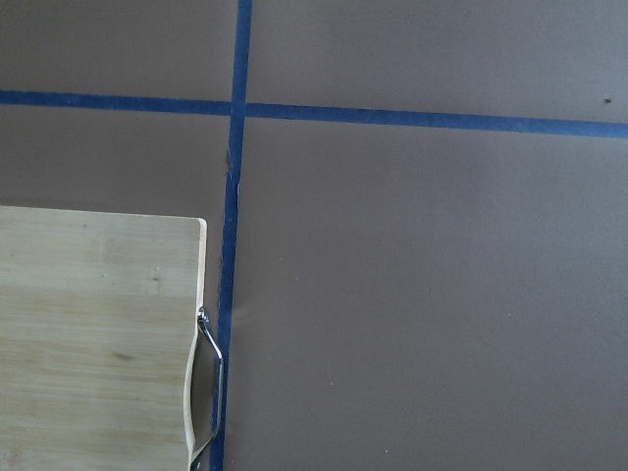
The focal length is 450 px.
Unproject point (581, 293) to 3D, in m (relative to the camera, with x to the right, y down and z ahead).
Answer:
(0.191, 0.043, 0.326)

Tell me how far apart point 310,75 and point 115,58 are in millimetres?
142

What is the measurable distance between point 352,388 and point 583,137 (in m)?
0.245

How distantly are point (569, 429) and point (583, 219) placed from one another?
152 millimetres

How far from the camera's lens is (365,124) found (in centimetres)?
32.6

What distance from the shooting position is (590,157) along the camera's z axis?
0.324m

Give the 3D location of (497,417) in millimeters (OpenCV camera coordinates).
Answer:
(131, 133, 328)

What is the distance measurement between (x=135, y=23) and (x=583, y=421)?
433 millimetres

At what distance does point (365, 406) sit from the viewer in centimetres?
32.9

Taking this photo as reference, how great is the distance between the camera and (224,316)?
0.329 m

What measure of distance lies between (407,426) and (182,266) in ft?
0.651

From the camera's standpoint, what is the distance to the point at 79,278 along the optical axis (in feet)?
1.040

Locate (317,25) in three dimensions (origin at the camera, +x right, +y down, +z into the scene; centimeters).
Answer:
(0.2, -15.0, 32.6)

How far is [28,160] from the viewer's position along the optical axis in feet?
1.084

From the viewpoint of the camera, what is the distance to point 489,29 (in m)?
0.324

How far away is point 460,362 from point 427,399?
0.036m

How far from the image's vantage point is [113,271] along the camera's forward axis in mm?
317

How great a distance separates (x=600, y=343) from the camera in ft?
1.069
